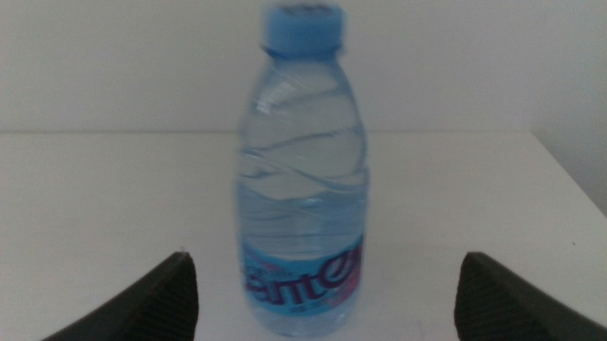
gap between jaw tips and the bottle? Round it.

approx 8 centimeters

